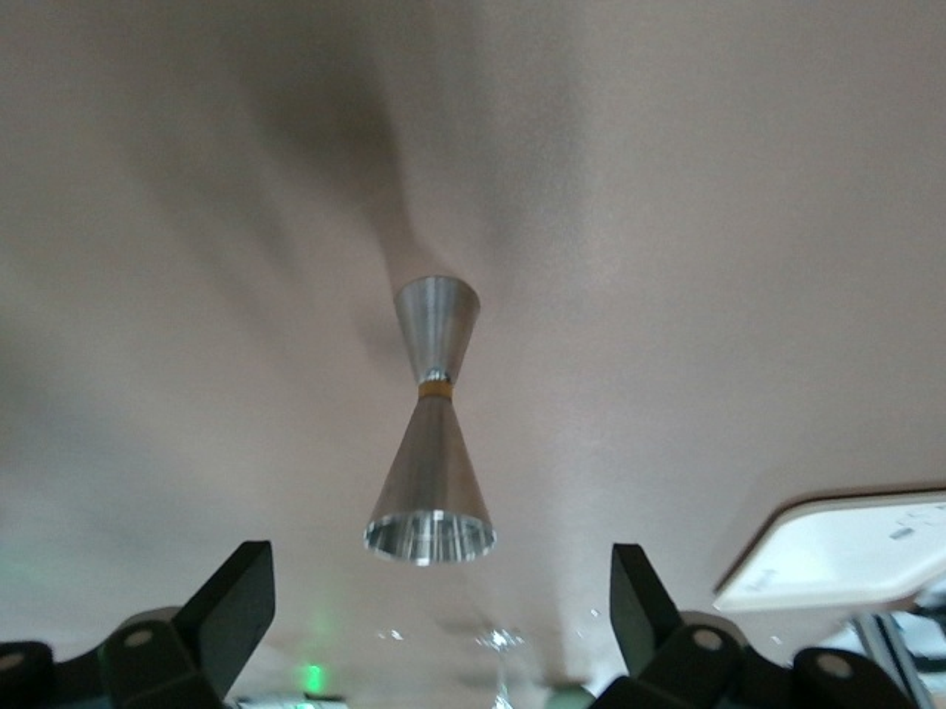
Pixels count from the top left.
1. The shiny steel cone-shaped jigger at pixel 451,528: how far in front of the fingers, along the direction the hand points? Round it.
5 centimeters
